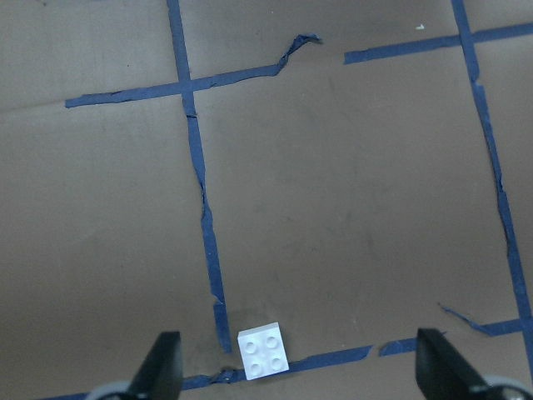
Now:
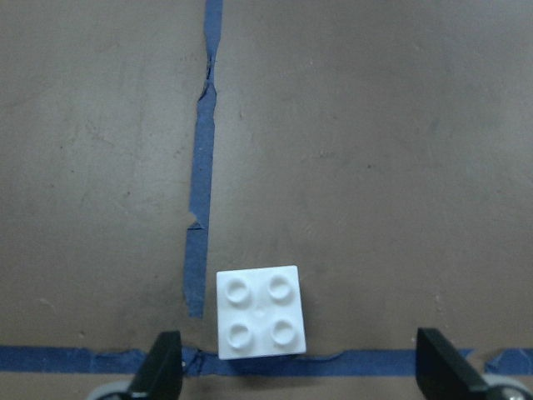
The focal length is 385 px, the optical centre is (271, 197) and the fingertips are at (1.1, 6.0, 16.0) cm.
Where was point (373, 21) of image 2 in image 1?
[305, 139]
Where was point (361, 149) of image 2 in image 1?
[306, 238]
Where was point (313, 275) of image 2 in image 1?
[287, 320]
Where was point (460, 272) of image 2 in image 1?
[366, 305]
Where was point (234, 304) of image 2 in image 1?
[250, 353]
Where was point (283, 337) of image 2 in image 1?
[276, 365]
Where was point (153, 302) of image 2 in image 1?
[203, 349]
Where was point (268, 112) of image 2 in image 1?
[247, 222]
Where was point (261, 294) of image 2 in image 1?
[263, 346]
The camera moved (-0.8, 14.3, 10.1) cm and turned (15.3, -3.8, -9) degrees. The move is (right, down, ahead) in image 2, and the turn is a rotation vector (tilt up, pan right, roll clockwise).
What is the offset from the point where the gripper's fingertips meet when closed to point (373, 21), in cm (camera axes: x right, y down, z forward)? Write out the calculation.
Same point in image 1: (305, 139)
Lens distortion: small
Without the rotation = (305, 139) rotated by (-15.3, 3.8, 9) degrees = (331, 250)
Disparity in y = 250 − 21 = 229 px
Pixels from centre = 250 − 197 = 53 px
Depth = (focal length × move down − pixels from centre × move ahead) / disparity = (385 × 14.3 − 53 × 10.1) / 229 = (5505.5 − 535.3) / 229 = 4970.2 / 229 = 21.7 cm
Right of the camera = (x − centre x) × depth / focal length = (373 − 271) × 21.7 / 385 = 5.7 cm
Down from the camera = (y − centre y) × depth / focal length = (21 − 197) × 21.7 / 385 = -9.9 cm
From the fingertips = (right, down, depth) − fingertips = (5.7, -9.9, 21.7) − (1.1, 6.0, 16.0) = (4.6, -15.9, 5.7) cm
Between the fingers? no
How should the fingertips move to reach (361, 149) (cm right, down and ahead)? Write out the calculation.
Same point in image 1: (306, 238)
Lens distortion: small
Without the rotation = (306, 238) rotated by (-15.3, 3.8, 9) degrees = (319, 356)
Disparity in y = 356 − 149 = 207 px
Pixels from centre = 356 − 197 = 159 px
Depth = (focal length × move down − pixels from centre × move ahead) / disparity = (385 × 14.3 − 159 × 10.1) / 207 = (5505.5 − 1605.9) / 207 = 3899.6 / 207 = 18.8 cm
Right of the camera = (x − centre x) × depth / focal length = (361 − 271) × 18.8 / 385 = 4.4 cm
Down from the camera = (y − centre y) × depth / focal length = (149 − 197) × 18.8 / 385 = -2.3 cm
From the fingertips = (right, down, depth) − fingertips = (4.4, -2.3, 18.8) − (1.1, 6.0, 16.0) = (3.3, -8.3, 2.8) cm
Between the fingers? no
